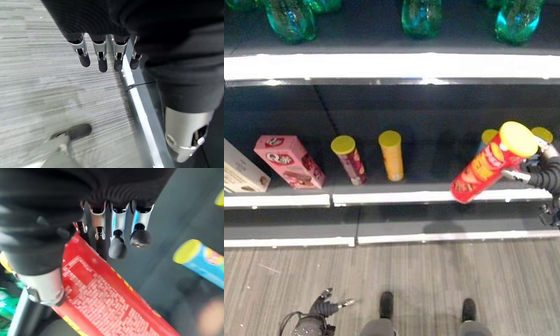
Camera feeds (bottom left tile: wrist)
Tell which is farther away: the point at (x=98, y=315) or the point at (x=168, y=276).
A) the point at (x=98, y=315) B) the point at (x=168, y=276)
B) the point at (x=168, y=276)
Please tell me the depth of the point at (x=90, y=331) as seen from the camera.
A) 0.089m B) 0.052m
A) 0.089m
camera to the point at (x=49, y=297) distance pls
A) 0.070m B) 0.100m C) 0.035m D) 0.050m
A) 0.070m
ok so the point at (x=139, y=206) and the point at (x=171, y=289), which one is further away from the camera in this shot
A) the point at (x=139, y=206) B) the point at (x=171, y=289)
B) the point at (x=171, y=289)
